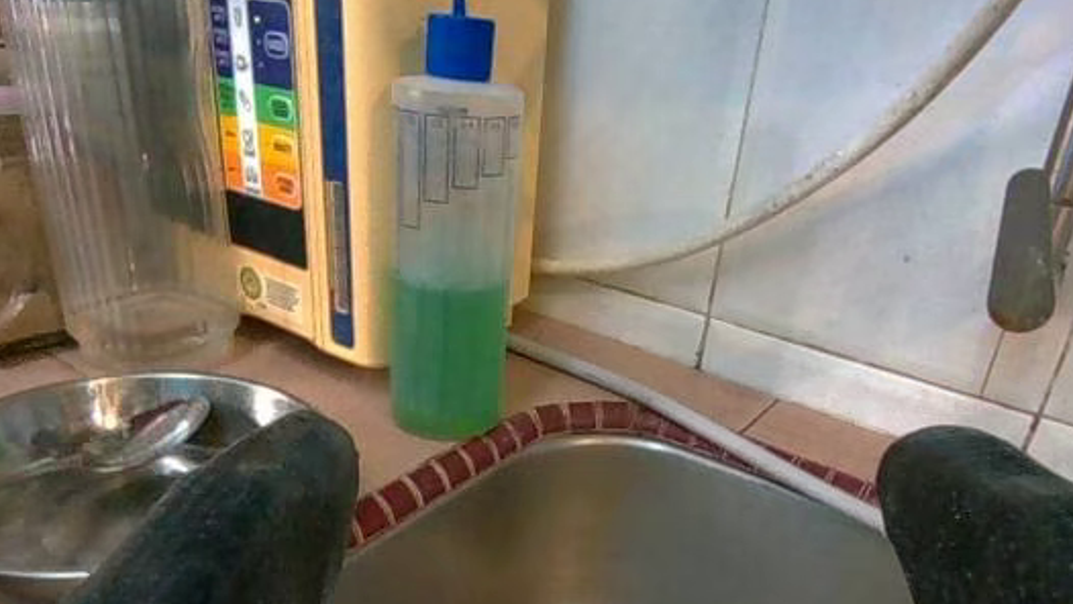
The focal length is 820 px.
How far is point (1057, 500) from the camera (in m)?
0.073
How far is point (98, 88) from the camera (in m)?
0.394
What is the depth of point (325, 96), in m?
0.388
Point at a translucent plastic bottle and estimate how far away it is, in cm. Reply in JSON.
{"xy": [105, 13], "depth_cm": 37.9}
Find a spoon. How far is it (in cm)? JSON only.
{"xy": [168, 425], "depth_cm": 38.2}
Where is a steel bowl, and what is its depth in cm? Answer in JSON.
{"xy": [45, 531], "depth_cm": 33.1}
